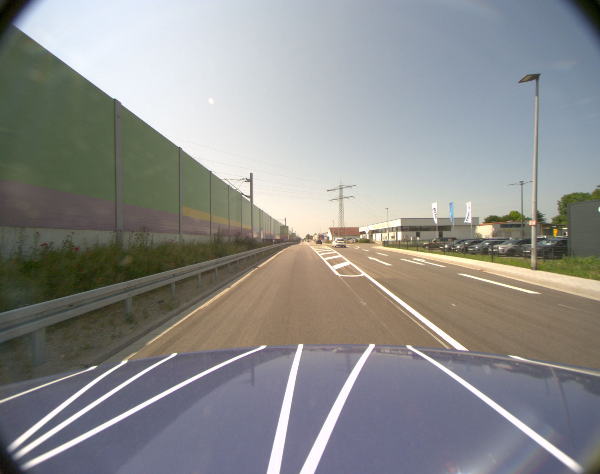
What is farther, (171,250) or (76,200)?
(171,250)

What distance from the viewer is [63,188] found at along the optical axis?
5.68 m

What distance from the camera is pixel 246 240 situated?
20.2 m

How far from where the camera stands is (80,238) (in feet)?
20.1

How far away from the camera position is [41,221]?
17.1 ft

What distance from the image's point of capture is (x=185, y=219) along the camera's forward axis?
11587mm

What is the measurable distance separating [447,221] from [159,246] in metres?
68.3

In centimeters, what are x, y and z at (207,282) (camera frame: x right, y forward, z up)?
(-358, 810, -165)

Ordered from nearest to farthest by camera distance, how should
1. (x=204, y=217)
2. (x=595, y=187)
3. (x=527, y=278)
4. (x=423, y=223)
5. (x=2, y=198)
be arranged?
(x=2, y=198), (x=527, y=278), (x=204, y=217), (x=423, y=223), (x=595, y=187)

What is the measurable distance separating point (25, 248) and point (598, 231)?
26.6 metres

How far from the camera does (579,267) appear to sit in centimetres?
1337

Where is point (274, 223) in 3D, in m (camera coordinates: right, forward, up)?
(-5.89, 46.21, 3.42)

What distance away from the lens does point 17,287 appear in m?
3.58

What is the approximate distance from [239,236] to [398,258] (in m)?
13.7

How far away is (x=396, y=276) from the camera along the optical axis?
9295mm

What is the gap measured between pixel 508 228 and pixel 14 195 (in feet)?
327

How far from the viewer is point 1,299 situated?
3562mm

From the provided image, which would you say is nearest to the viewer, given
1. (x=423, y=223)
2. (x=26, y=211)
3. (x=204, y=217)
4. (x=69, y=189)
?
(x=26, y=211)

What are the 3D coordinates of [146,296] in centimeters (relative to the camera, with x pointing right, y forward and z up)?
(-314, 427, -115)

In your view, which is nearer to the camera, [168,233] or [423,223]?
[168,233]

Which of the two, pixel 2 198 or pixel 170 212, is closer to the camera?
pixel 2 198

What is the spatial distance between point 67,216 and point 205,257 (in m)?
5.14

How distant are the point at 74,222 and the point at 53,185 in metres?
1.06
